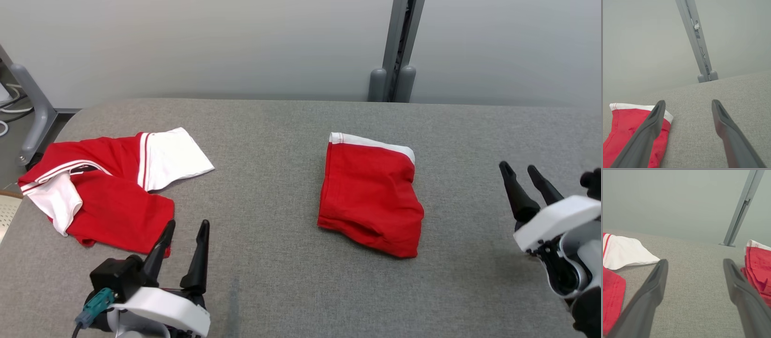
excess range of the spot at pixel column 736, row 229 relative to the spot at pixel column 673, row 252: 37.8 centimeters
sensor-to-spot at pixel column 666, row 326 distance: 21.0 centimeters
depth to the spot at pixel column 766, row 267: 29.7 centimeters
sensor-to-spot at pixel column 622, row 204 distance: 64.2 centimeters
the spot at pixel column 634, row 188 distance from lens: 60.5 centimeters
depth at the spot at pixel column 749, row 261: 30.4 centimeters
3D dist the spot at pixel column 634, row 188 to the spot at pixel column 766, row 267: 59.3 centimeters
